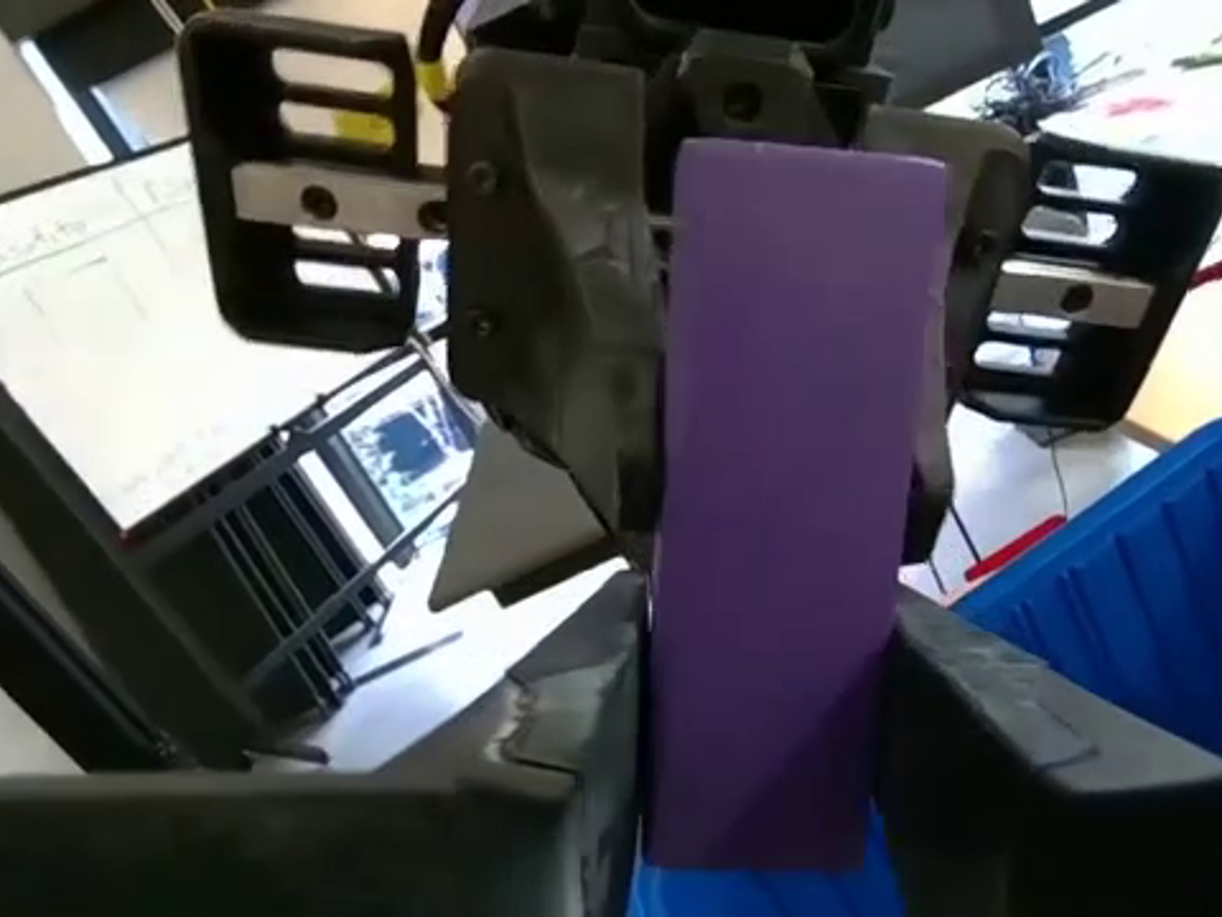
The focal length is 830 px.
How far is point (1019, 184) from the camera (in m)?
0.135
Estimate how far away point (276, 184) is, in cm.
14.1
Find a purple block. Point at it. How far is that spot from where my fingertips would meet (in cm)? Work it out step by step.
Where the fingertips would meet: at (751, 604), depth ≈ 10.9 cm
Purple block: at (808, 271), depth ≈ 8.1 cm
Ahead = object depth − fingertip depth = 8.1 − 10.9 = -2.8 cm
Right of the fingertips ≈ 0.3 cm
Down from the fingertips ≈ -3.7 cm
Distance = √(ahead² + right² + down²) = √((-2.8)² + 0.3² + (-3.7)²) = 4.6 cm
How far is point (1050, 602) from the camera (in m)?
0.434
